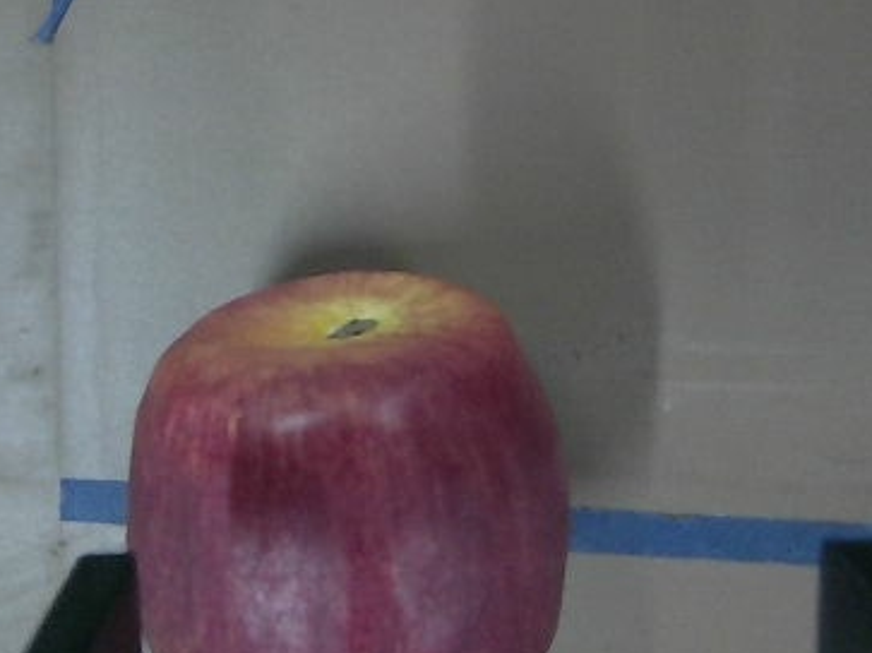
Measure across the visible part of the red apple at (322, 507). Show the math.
True size ≈ 7.2 cm
Opposite edges: (133, 507), (565, 507)
Size in the image = 565 - 133 = 432 px
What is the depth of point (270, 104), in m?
0.226
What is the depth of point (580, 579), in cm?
23.4
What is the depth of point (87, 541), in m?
0.243
